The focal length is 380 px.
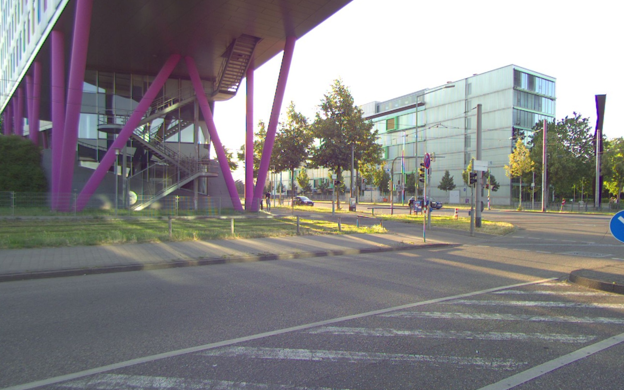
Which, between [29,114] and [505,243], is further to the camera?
[29,114]

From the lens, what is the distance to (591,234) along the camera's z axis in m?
16.5

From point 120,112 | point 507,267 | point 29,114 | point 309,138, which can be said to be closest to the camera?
point 507,267

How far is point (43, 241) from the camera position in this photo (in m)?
10.5

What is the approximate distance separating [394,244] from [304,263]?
181 inches

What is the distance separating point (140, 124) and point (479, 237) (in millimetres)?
30951

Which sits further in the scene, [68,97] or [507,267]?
[68,97]

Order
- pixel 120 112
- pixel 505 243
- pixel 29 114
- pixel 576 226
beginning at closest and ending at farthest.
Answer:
1. pixel 505 243
2. pixel 576 226
3. pixel 120 112
4. pixel 29 114

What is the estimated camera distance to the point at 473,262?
939cm

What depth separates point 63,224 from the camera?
1733 centimetres

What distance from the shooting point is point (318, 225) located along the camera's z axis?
19.0m

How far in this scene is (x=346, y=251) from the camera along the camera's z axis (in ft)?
36.8

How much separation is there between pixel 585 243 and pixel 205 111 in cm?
2675

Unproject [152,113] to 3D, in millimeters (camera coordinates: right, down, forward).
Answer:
(-12342, -6068, 29682)

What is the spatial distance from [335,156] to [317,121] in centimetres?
506

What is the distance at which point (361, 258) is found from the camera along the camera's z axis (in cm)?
1000

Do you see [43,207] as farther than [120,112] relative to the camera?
No

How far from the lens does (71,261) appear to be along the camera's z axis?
8.34 m

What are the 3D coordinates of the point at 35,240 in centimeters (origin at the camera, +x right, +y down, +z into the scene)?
(-758, 121, 1053)

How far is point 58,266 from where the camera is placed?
309 inches

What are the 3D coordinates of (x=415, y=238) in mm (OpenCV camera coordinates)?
(3946, 1570, 14412)

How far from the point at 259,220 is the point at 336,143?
58.5ft

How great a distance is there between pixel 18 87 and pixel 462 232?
45159 mm
